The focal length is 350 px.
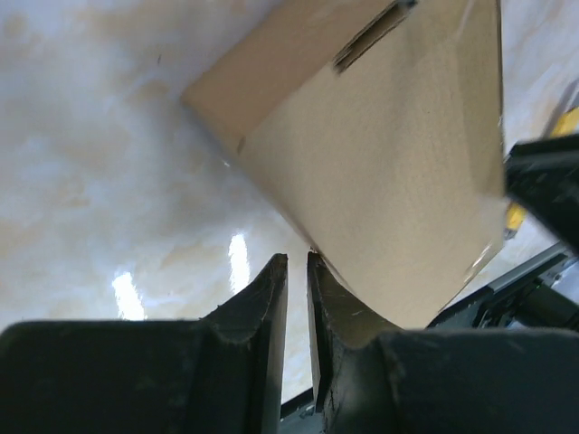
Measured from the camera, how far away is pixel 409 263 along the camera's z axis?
16.4cm

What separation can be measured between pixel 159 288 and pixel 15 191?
0.227ft

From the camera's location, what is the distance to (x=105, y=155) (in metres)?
0.12

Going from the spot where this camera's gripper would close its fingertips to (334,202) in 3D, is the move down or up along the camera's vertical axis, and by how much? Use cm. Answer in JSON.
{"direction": "up", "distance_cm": 2.4}

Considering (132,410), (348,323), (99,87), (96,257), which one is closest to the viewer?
(132,410)

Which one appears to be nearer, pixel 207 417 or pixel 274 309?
pixel 207 417

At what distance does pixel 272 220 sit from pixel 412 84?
0.09m

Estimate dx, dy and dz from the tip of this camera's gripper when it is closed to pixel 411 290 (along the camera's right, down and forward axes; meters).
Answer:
(0.058, 0.017, 0.027)

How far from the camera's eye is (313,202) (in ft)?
0.38

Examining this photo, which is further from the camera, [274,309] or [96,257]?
[96,257]

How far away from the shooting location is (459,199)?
161 mm

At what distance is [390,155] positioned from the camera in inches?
4.86

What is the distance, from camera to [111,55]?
0.11 meters

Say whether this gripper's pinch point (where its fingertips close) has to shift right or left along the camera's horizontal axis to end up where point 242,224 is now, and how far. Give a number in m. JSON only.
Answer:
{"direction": "left", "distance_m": 0.025}

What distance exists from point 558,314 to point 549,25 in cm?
35.9

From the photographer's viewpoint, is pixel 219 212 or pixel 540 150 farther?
pixel 540 150

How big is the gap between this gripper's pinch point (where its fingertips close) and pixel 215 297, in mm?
57

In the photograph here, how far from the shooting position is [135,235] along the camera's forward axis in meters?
0.14

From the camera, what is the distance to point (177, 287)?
165 millimetres

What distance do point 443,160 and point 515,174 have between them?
0.197 feet

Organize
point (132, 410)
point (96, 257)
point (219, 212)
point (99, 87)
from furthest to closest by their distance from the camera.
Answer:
point (219, 212), point (96, 257), point (99, 87), point (132, 410)

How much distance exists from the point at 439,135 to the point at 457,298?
0.30 m

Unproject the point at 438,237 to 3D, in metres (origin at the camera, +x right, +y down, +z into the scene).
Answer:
(0.068, 0.009, 0.167)

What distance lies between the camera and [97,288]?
142 mm

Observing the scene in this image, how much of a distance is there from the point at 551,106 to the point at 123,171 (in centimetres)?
30.9

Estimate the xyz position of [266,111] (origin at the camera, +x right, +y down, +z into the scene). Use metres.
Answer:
(-0.007, -0.028, 0.095)

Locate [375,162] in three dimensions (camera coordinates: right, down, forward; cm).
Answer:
(2.8, -1.9, 12.1)
